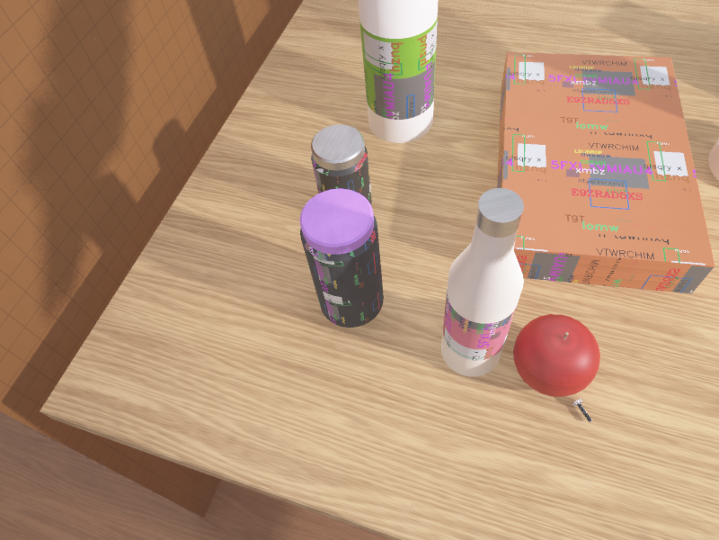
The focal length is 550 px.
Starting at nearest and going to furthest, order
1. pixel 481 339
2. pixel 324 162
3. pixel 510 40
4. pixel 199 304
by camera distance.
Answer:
pixel 481 339 → pixel 324 162 → pixel 199 304 → pixel 510 40

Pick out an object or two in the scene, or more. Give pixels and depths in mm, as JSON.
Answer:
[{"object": "box", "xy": [601, 172], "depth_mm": 608}, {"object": "jar", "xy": [343, 256], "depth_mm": 478}, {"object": "bottle", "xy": [483, 287], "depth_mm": 423}]

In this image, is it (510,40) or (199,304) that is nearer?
(199,304)

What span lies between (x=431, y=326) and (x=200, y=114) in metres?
0.504

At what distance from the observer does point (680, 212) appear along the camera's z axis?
57.1 cm

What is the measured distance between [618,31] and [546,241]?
45.6cm

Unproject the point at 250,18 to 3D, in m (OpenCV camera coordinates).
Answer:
(-0.180, -0.415, 0.915)

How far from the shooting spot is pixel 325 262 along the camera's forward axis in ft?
1.585

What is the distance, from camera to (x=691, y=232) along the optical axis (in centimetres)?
55.7

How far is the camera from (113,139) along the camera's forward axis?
0.677 m

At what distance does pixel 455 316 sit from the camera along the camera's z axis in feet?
1.542

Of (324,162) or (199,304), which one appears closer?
(324,162)

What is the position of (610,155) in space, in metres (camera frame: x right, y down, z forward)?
(0.282, -0.128, 0.621)

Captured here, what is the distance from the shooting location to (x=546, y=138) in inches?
25.29

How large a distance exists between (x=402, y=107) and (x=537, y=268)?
0.850 ft

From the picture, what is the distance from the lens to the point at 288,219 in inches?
26.71

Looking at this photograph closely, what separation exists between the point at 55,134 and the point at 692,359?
694 mm

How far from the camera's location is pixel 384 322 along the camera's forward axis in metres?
0.591
